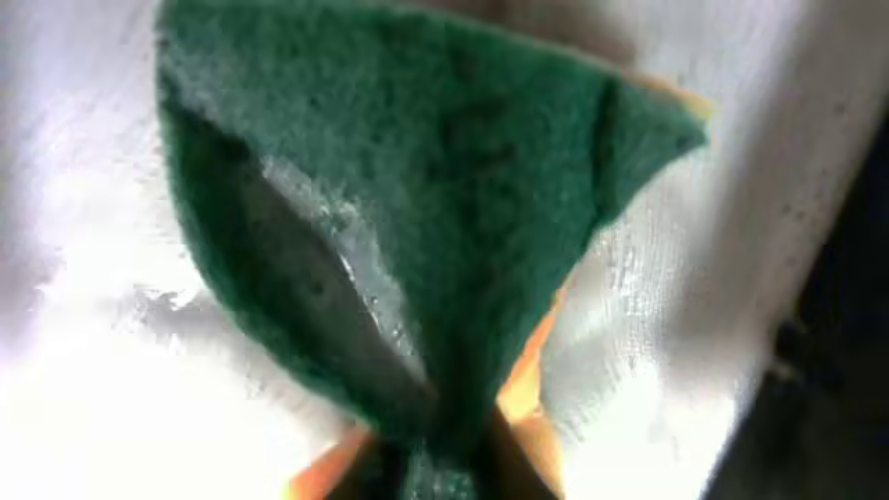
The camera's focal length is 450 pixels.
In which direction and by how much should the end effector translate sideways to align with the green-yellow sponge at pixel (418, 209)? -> It's 4 mm left.
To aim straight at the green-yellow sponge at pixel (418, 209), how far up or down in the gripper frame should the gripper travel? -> That's 42 mm up, gripper frame.
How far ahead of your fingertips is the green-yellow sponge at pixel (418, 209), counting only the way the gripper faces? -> Approx. 9 mm.
